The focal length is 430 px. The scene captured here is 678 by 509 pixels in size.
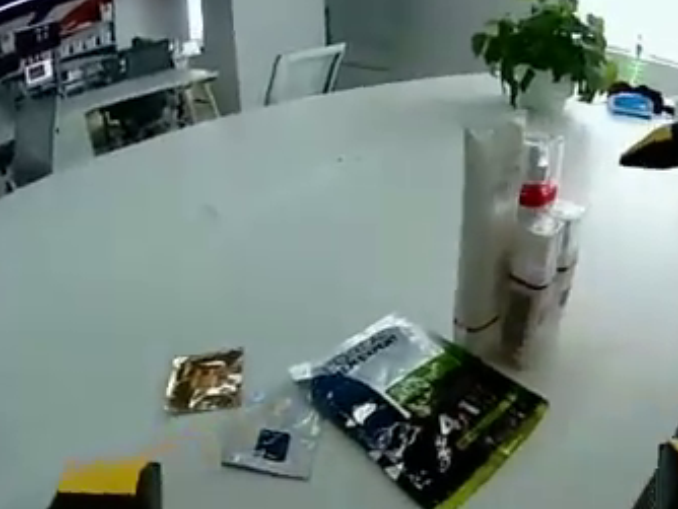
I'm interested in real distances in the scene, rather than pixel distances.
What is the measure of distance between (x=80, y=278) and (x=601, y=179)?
789mm

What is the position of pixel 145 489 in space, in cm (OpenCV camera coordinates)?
(-5.0, 5.7, 8.7)

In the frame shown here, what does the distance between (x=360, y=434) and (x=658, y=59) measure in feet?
8.304

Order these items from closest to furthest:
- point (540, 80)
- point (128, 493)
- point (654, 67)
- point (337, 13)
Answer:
point (128, 493) < point (540, 80) < point (654, 67) < point (337, 13)

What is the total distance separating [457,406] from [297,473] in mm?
118

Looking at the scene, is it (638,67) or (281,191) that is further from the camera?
(638,67)

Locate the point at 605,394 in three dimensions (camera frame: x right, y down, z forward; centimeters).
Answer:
(19.6, 10.7, 26.3)

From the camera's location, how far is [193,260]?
18.96 inches

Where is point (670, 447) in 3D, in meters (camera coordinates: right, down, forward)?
(0.088, 0.054, 0.082)

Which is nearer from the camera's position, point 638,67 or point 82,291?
point 82,291

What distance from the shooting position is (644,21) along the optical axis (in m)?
1.664

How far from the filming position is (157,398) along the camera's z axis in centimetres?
30.8

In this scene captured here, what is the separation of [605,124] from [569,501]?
40.65 inches

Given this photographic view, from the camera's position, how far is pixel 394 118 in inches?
38.04

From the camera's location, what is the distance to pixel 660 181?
0.595 m

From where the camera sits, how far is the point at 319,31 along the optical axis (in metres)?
2.821

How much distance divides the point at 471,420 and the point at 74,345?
37.2 cm

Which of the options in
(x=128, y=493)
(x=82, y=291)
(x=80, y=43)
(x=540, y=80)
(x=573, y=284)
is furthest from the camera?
(x=80, y=43)

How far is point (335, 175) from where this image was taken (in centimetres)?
66.9

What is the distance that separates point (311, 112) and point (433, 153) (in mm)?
456

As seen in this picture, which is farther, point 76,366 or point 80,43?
point 80,43

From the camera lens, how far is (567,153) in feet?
2.347

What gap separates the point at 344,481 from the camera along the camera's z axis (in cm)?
24.0
